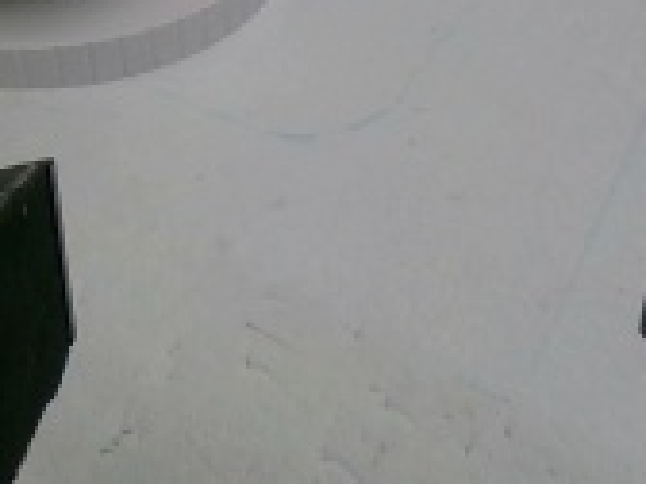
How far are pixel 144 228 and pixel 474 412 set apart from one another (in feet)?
0.32

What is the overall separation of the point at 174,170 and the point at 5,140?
5.2 cm

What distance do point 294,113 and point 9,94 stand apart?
0.09 m

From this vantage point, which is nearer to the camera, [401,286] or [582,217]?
[401,286]

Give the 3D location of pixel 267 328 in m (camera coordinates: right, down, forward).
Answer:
(-0.014, 0.021, 0.201)

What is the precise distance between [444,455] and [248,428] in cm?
4.3

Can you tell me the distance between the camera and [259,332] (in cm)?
20.0

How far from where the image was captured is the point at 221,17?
280mm

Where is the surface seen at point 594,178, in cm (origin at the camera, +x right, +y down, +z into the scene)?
(7.8, -1.8, 24.5)

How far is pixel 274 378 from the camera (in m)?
0.19

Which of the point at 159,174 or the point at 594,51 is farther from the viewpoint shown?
the point at 594,51

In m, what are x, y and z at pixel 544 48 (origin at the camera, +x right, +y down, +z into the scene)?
(0.075, -0.066, 0.289)

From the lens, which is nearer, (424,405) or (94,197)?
(424,405)

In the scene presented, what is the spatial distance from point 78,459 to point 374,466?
6.3cm

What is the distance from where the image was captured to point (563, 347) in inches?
7.96

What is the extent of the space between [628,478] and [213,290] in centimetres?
10.4

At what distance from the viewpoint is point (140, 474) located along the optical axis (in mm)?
173

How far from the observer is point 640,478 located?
0.18 metres

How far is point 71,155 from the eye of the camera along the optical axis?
0.24m

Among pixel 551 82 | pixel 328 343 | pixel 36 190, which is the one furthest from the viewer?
pixel 551 82

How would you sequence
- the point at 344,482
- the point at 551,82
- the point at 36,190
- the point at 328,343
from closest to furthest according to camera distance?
the point at 36,190, the point at 344,482, the point at 328,343, the point at 551,82

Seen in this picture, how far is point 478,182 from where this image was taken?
0.24 metres

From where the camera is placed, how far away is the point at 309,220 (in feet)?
0.74
